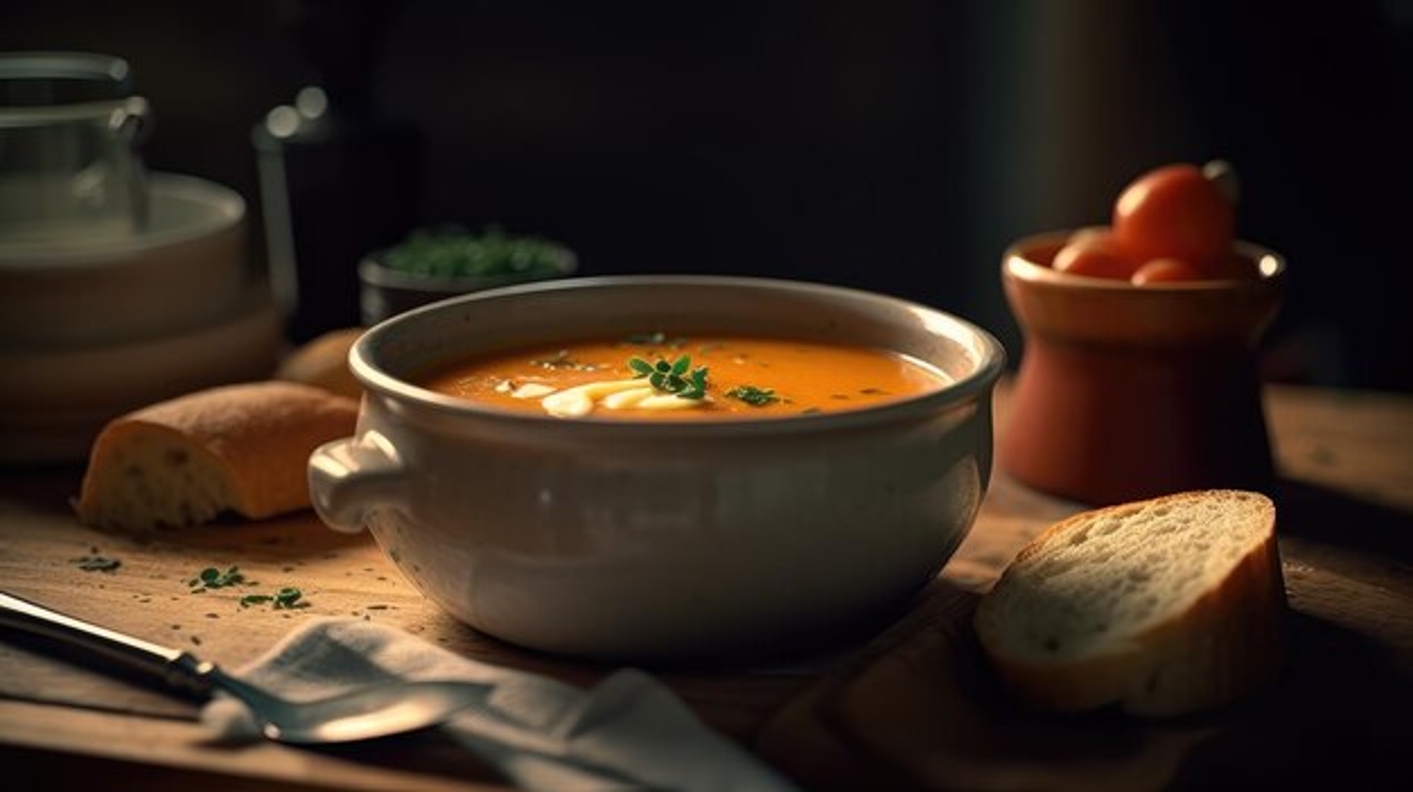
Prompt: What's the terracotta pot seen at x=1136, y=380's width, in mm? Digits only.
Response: 70

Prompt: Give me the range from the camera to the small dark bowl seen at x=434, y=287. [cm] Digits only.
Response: 85.1

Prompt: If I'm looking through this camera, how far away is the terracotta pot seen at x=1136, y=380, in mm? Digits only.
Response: 748

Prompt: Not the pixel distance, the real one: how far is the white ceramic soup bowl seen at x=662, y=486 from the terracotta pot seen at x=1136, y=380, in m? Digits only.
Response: 0.202

